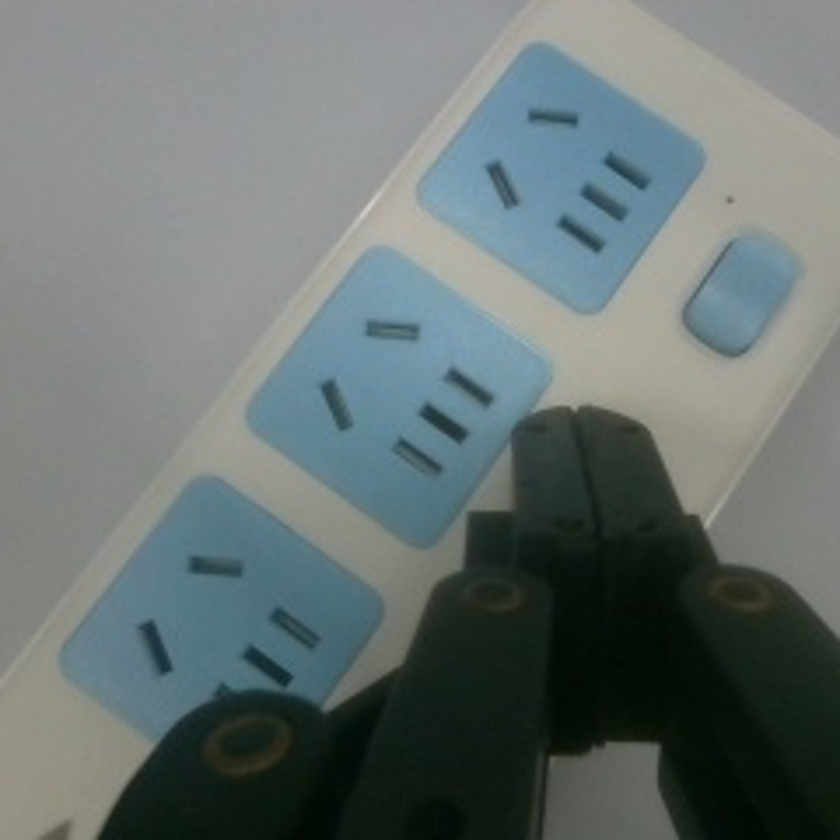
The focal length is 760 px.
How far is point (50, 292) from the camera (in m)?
0.142
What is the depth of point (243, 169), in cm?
14.7
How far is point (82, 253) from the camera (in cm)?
14.3
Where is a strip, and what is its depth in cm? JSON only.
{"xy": [397, 397], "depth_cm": 10.9}
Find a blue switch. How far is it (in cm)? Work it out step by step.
Pixel: (740, 295)
Opposite edges: (707, 346), (779, 238)
Size in the image = √((779 - 707)² + (346 - 238)²) = 130 px
Real size ≈ 1.9 cm
Distance from the camera = focal length · real size / size in the image = 760 · 1.9 / 130 = 11.1 cm
